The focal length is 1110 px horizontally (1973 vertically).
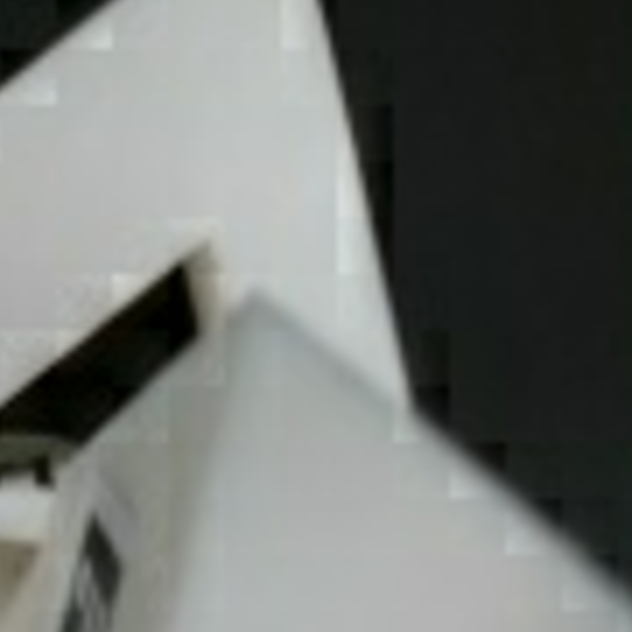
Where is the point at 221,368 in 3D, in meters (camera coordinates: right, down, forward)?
(-0.007, 0.002, 0.078)

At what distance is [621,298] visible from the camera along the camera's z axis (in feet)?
0.626

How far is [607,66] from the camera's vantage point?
0.617ft

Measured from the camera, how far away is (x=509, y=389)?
0.611 feet

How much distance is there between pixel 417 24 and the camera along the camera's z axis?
0.587ft

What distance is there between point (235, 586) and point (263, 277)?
0.070 m

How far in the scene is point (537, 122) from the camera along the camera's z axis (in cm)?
18.5

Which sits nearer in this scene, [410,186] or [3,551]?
[3,551]

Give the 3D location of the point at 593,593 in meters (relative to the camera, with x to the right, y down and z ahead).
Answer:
(0.020, 0.011, 0.084)

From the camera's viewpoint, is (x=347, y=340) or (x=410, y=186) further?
(x=410, y=186)

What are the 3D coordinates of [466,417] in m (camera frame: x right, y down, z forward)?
(0.024, 0.009, 0.184)

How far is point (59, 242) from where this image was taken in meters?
0.138

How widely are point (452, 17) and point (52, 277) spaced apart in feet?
0.241

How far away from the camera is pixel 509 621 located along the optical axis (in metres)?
0.083

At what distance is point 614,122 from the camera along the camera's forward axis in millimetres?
189

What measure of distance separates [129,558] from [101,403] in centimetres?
7.9

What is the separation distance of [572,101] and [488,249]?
1.9cm

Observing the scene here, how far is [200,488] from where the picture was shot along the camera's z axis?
7.6 centimetres

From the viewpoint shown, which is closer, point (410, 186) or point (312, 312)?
point (312, 312)
